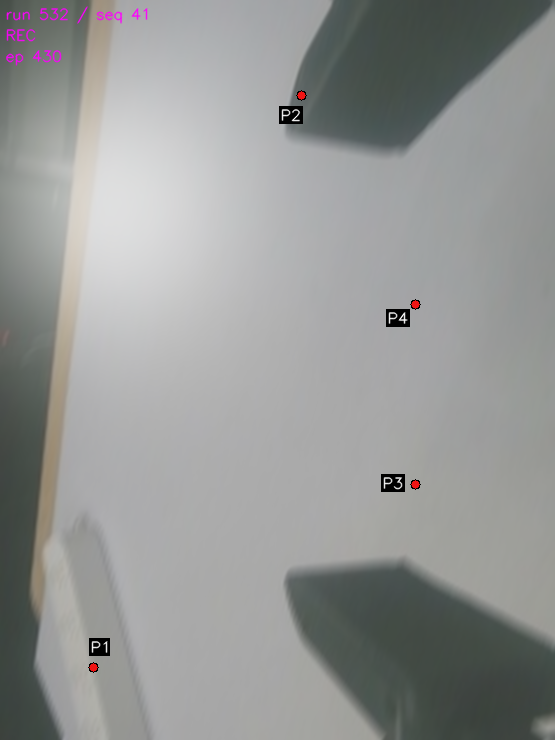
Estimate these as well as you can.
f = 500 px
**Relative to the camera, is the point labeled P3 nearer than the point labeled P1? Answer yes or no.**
yes

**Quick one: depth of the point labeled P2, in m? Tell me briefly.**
Roughly 0.090 metres.

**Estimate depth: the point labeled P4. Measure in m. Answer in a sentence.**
It's about 0.186 metres away.

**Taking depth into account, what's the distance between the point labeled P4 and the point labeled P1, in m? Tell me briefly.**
Looks like 0.358 metres.

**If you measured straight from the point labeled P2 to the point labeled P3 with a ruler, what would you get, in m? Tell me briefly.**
roughly 0.139 metres

